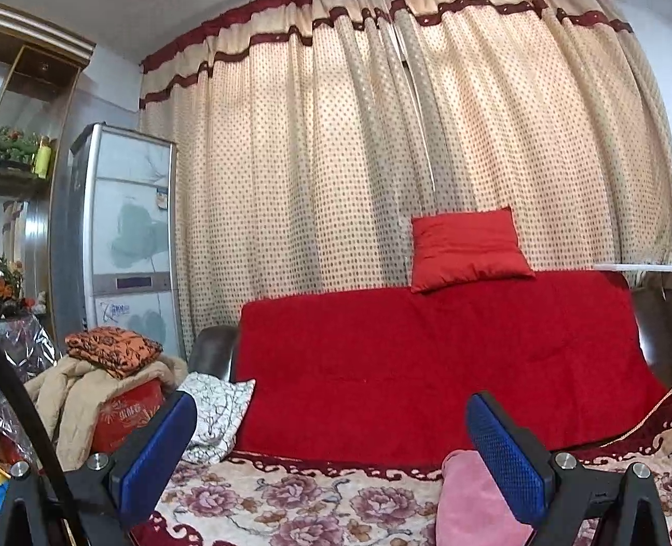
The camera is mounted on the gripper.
Query: Where along the depth axis is pixel [187, 224], counting from the camera? Tell me briefly.
Result: Roughly 1.40 m.
Query: Which has the lower depth value, pixel [203, 338] or pixel [570, 373]? Answer in a sentence.
Result: Pixel [570, 373] is closest.
Query: How far away does pixel [500, 84] sit from the point where this was shot? Tell me briefly.
Result: Roughly 1.06 m.
Query: What distance is pixel [277, 82] from the camera at? Tell me briefly.
Result: 1.32 m, roughly.
Query: How far does pixel [386, 388] lie from the point of view of this shot? Answer in a sentence.
Result: The depth is 0.83 m.
Query: Estimate the camera's range to pixel [322, 135]. Answer in a sentence.
Result: It's about 1.25 m away.
